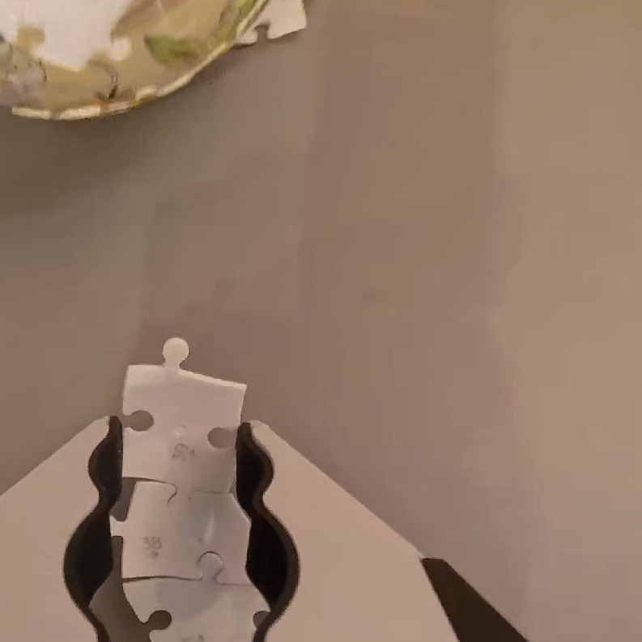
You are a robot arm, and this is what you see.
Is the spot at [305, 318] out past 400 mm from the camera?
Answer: No.
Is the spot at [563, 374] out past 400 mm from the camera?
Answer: No.
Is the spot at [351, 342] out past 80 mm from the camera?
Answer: Yes.
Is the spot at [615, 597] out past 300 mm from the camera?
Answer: No.
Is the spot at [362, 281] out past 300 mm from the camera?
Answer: No.
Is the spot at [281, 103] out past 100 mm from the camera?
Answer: Yes.
